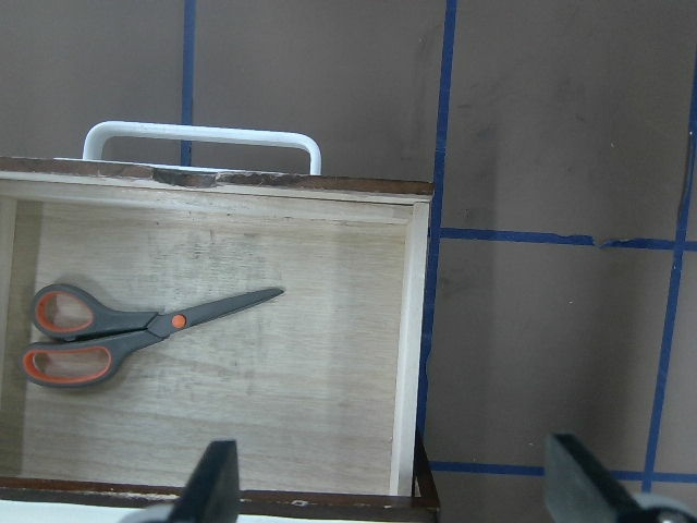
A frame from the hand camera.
Depth to pixel x=58, y=189, please. [m]
0.339 m
which one closer to camera, pixel x=403, y=254 or pixel x=501, y=170?
Pixel x=403, y=254
Which is further into the scene, pixel x=147, y=209 or pixel x=441, y=487?
Pixel x=441, y=487
What distance separates pixel x=413, y=145 from the camera (m)?
0.477 m
distance pixel x=125, y=257 and pixel x=413, y=145
[m]
0.270 m
Range to pixel x=125, y=257 (m)?
0.375 m
Let me check the distance from pixel x=147, y=209 to pixel x=501, y=170. [m]
0.315 m
